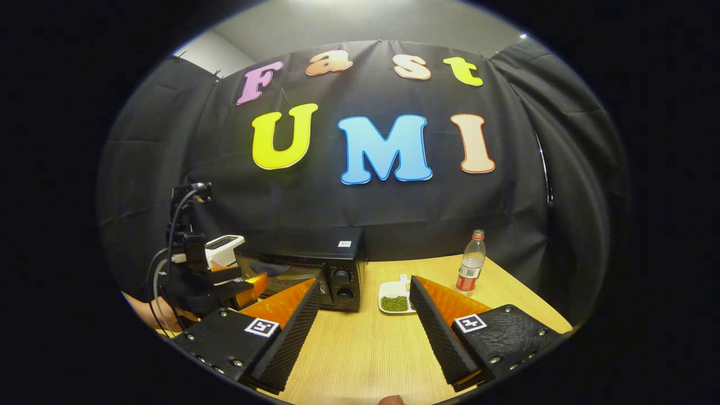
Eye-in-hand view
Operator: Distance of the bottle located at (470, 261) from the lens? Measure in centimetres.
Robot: 37.2 cm.
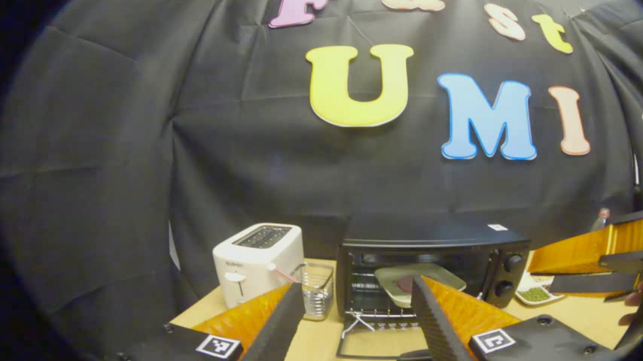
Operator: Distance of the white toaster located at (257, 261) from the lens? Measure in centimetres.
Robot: 38.7 cm.
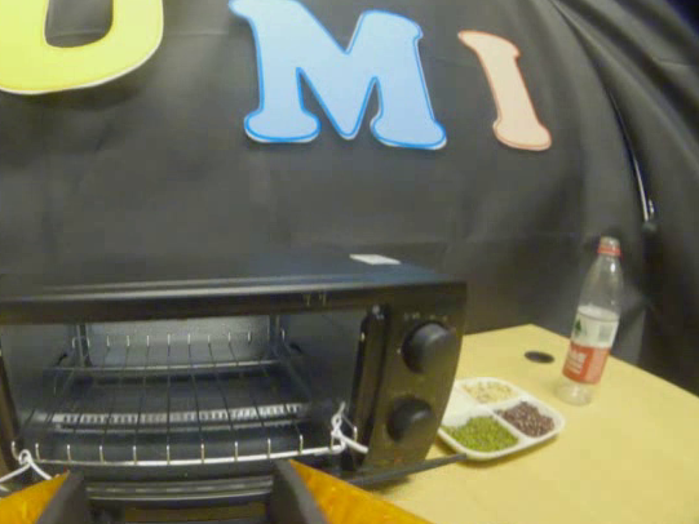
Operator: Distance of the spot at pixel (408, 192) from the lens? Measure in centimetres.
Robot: 67.1 cm.
